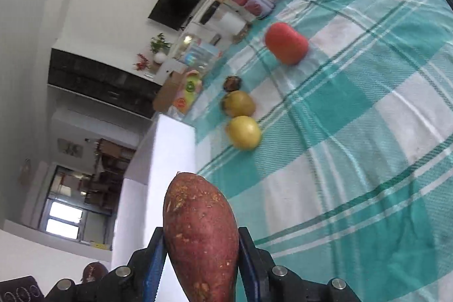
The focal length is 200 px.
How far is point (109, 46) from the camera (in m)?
2.375
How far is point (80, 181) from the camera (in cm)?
503.8
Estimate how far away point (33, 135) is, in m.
3.392
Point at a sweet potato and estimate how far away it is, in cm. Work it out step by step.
Location: (201, 235)
Edges: (171, 261), (238, 250)
Apparent size = sqrt((238 - 171)^2 + (261 - 250)^2) = 68 px
Real size: about 3.4 cm
Distance from the camera = focal length * real size / apparent size = 200 * 3.4 / 68 = 10.0 cm
